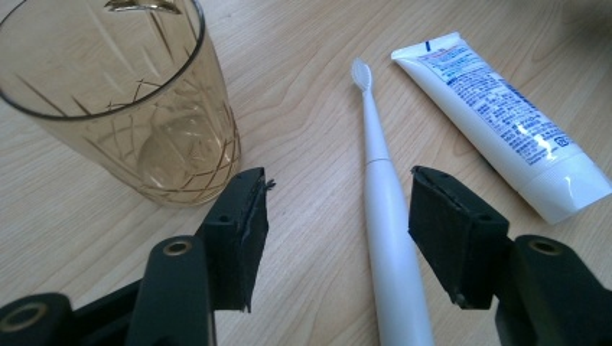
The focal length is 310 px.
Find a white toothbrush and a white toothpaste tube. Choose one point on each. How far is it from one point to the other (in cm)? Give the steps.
White toothbrush: at (404, 327), depth ≈ 14.9 cm
White toothpaste tube: at (540, 162), depth ≈ 17.2 cm
Offset in the image plane ≈ 11.5 cm
Depth offset = 17.2 - 14.9 = 2.3 cm
Distance = √(offset in the image plane² + depth offset²) = √(11.5² + 2.3²) = 11.7 cm
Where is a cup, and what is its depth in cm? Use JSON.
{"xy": [111, 75], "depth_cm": 16.5}
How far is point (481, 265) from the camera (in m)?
0.072
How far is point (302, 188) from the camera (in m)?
0.200
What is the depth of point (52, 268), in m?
0.177
